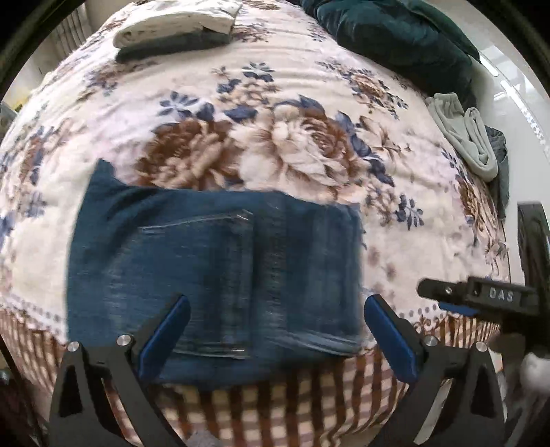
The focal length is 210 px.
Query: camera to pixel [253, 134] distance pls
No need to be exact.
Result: 27 cm
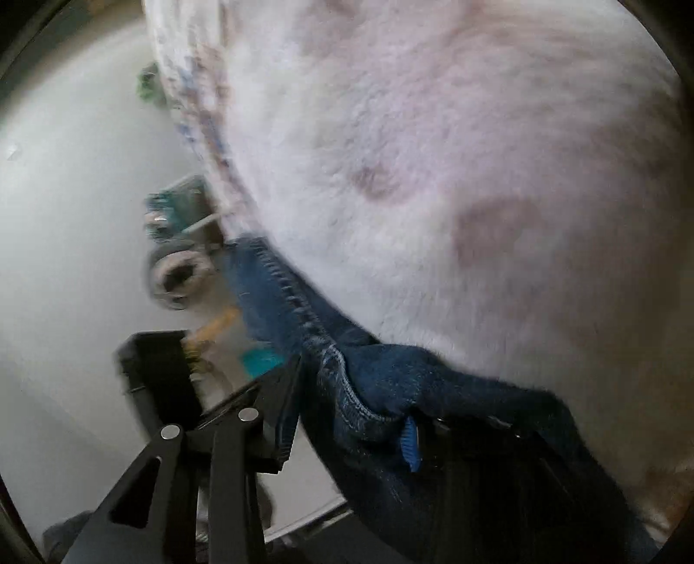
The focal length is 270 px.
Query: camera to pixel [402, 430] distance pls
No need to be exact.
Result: 8 cm
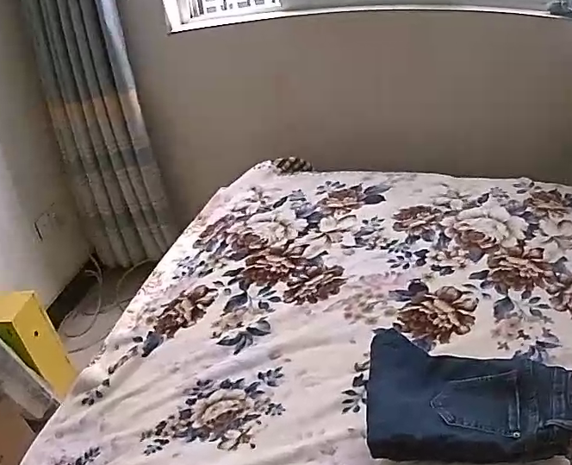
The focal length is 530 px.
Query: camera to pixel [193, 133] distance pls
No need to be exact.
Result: 192 cm
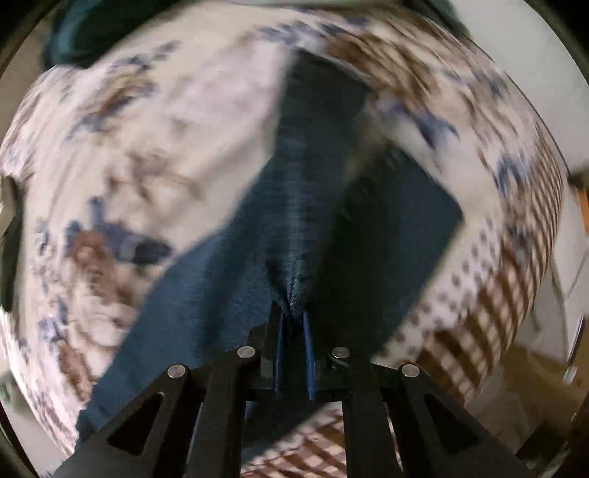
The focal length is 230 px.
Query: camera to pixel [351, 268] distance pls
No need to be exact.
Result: 14 cm
